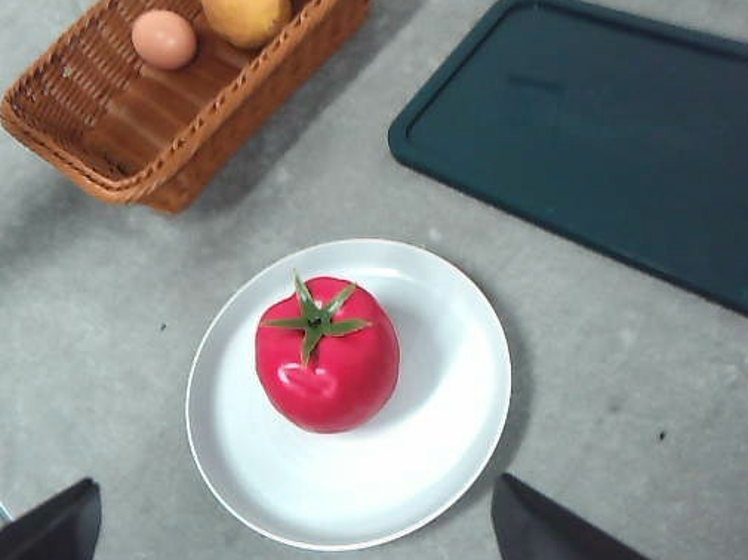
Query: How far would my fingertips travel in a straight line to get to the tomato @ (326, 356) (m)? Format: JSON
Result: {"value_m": 0.211}
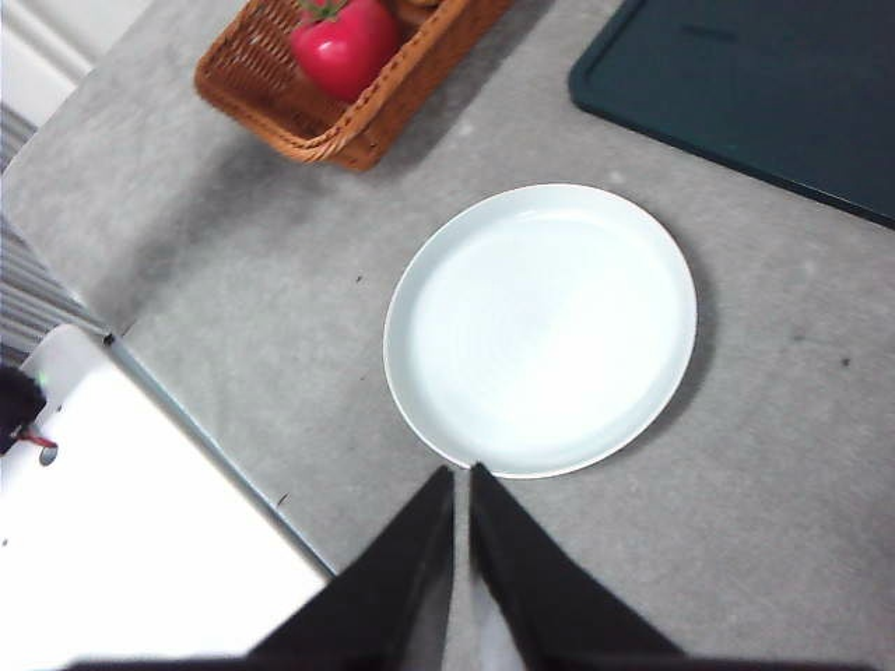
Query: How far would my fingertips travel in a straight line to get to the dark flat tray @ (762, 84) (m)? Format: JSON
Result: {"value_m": 0.369}
